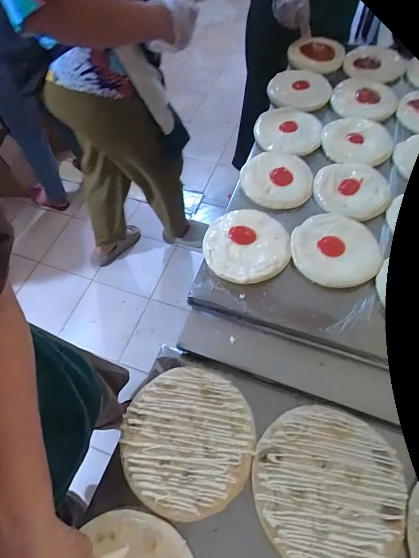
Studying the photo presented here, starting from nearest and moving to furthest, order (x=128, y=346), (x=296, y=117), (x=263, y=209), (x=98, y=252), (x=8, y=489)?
(x=8, y=489)
(x=263, y=209)
(x=296, y=117)
(x=128, y=346)
(x=98, y=252)

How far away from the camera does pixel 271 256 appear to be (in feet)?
1.788

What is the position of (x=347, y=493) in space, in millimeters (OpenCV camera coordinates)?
(188, 292, 426)

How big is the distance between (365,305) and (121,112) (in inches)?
27.82

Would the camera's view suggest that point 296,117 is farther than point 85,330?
No

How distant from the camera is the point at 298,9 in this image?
90.1 centimetres

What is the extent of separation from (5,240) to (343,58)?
1.008 meters

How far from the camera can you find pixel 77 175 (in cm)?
180.5

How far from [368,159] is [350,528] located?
0.671 m

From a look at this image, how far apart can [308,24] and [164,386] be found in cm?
113.8

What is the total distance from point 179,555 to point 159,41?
89.1 centimetres

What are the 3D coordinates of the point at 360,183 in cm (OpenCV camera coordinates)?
(30.4, -19.2, 62.9)

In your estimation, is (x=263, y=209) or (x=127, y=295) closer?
(x=263, y=209)

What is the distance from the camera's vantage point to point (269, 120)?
0.742 m

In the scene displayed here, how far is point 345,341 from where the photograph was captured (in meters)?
0.482

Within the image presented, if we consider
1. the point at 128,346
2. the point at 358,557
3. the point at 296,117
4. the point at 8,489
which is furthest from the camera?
the point at 128,346

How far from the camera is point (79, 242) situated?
5.101ft

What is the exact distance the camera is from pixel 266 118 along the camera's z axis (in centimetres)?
74.9

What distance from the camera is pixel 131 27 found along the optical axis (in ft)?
1.938

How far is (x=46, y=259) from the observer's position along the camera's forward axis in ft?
5.028

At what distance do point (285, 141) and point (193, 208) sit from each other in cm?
102.1

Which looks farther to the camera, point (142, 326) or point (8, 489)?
point (142, 326)

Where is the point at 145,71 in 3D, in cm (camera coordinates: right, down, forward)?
(-16.3, -52.8, 79.6)
